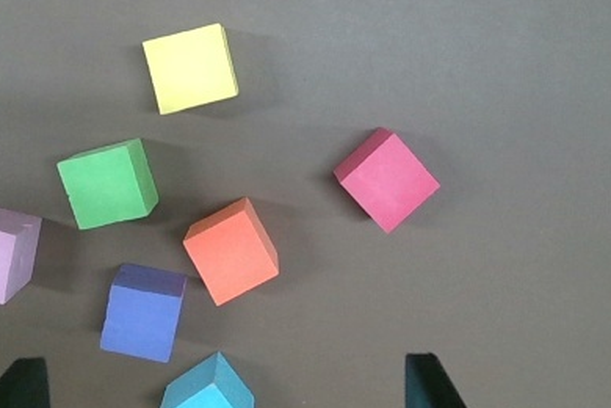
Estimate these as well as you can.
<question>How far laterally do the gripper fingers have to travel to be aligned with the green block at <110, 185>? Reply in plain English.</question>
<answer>The sideways correction needed to align the end effector with the green block at <110, 185> is 4.5 inches left.</answer>
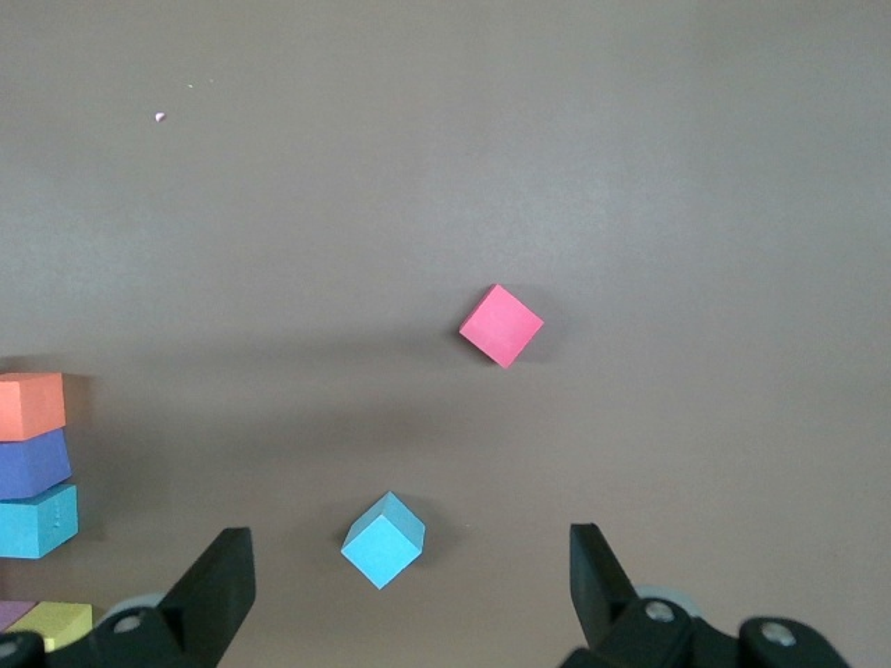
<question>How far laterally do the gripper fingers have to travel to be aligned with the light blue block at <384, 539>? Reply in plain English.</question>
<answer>The sideways correction needed to align the end effector with the light blue block at <384, 539> is 2.0 inches left.</answer>
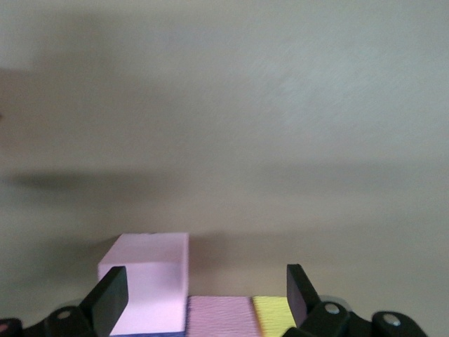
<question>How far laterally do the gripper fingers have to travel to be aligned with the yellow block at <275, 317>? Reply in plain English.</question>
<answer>The sideways correction needed to align the end effector with the yellow block at <275, 317> is 2.3 inches right.</answer>
